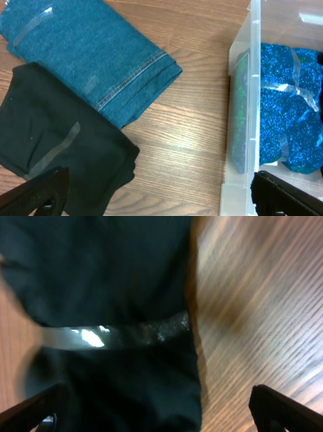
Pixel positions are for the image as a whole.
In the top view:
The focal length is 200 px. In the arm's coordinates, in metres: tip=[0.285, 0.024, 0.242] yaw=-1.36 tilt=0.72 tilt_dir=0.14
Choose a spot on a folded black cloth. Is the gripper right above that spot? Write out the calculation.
Folded black cloth: pixel (47, 138)
Where the gripper would land: (151, 166)
Error right in the image ≈ -0.161 m
Error up in the image ≈ 0.040 m
Image right, in the arm's axes = (cos(yaw), sin(yaw)) = (cos(-1.36), sin(-1.36)) = (0.209, -0.978)
Image up, in the arm's axes = (-sin(yaw), cos(yaw)) = (0.978, 0.209)
Move = error right * image right + error up * image up = -0.161 * (0.209, -0.978) + 0.040 * (0.978, 0.209) = (0.005, 0.166) m
Target = tip + move = (0.285, 0.024) + (0.005, 0.166) = (0.290, 0.190) m
Distance to move = sqrt(0.005^2 + 0.166^2) = 0.166 m
Lined up (within 0.02 m)? 0.166 >= 0.02, so no
